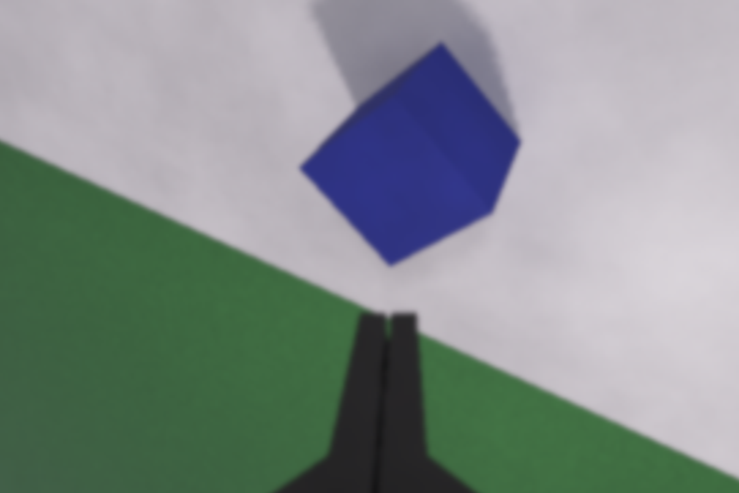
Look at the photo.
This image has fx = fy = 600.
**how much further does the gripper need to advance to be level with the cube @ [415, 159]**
That'd be 6.4 centimetres.

